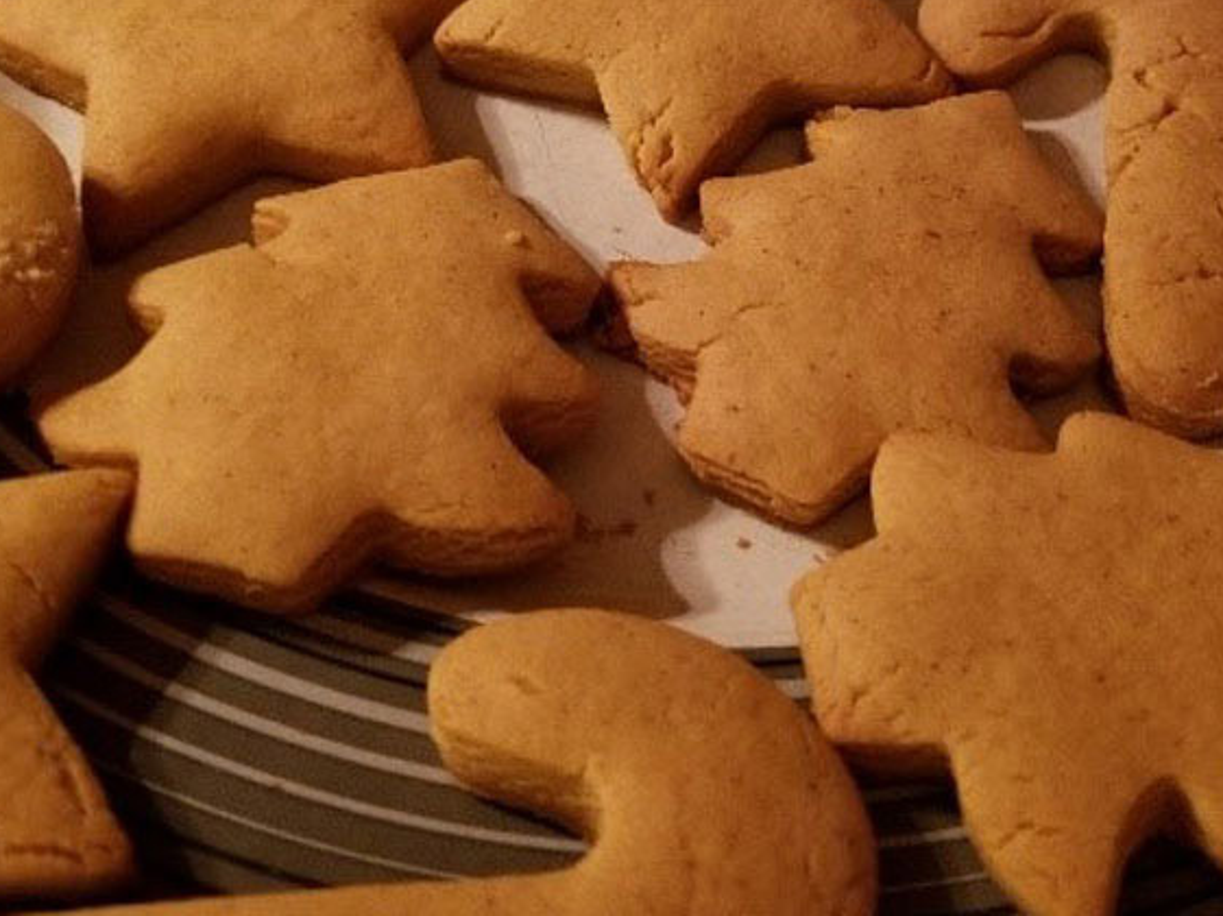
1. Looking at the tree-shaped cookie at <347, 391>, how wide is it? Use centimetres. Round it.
Best guess: 7 cm.
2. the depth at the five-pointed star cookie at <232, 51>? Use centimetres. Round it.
Depth: 42 cm.
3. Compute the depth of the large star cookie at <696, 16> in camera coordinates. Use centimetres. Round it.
Depth: 43 cm.
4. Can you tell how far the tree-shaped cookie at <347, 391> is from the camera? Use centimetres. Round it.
It's roughly 38 cm from the lens.
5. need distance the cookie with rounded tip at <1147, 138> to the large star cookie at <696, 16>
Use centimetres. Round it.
Around 7 cm.
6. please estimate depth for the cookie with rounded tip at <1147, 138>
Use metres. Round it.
Around 0.43 m.
